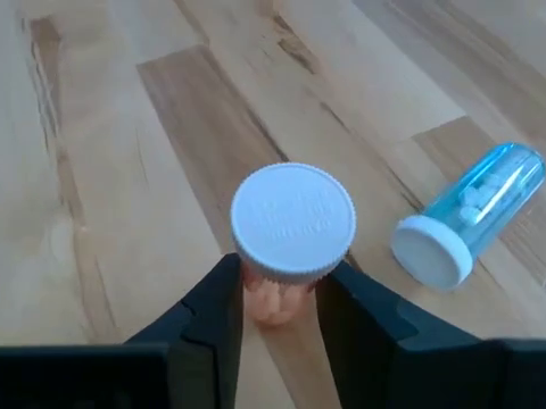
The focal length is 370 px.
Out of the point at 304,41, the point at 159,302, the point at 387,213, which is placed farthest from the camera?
the point at 304,41

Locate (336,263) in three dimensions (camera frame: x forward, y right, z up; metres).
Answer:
(0.074, 0.012, -0.011)

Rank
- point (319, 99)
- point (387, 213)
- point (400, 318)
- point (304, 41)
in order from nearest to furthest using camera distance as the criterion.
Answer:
1. point (400, 318)
2. point (387, 213)
3. point (319, 99)
4. point (304, 41)

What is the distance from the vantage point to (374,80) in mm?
190

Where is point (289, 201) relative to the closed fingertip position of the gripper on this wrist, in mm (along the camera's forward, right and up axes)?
(-33, 0, 19)

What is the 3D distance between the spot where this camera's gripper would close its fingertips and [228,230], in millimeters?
42

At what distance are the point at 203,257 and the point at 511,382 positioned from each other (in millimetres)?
112

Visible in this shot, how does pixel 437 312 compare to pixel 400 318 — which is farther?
pixel 437 312

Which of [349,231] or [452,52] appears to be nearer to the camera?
[349,231]

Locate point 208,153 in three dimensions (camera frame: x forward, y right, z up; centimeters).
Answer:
(16.2, -2.9, 2.2)

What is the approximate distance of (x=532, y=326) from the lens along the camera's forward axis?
0.133m

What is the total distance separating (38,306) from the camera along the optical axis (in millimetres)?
126

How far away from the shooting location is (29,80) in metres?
0.179

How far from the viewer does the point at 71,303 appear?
127mm

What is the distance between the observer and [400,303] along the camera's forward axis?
0.074m

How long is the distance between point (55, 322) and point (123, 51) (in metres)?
0.141

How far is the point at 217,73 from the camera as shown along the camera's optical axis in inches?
7.37

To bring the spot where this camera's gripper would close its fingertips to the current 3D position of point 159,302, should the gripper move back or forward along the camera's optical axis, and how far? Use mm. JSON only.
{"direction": "forward", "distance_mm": 20}

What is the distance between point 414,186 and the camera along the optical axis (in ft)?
0.522

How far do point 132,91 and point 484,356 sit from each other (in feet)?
0.593

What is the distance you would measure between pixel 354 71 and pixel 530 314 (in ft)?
0.430

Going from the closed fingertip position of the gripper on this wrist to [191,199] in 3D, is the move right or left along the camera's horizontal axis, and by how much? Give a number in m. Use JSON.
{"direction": "left", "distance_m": 0.037}

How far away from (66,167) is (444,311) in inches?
6.35

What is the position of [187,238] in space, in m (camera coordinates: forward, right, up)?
(0.142, -0.034, -0.013)

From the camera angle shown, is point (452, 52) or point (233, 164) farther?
point (452, 52)

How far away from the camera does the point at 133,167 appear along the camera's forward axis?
0.514 ft

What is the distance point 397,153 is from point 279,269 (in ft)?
0.380
